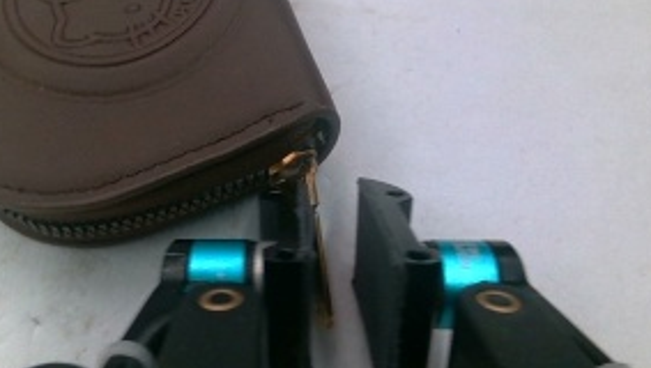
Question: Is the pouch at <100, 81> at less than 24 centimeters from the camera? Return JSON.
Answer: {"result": true}

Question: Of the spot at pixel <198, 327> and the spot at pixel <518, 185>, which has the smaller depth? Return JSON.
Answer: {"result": "spot at pixel <198, 327>"}

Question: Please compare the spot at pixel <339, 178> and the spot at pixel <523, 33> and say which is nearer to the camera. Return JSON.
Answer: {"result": "spot at pixel <339, 178>"}

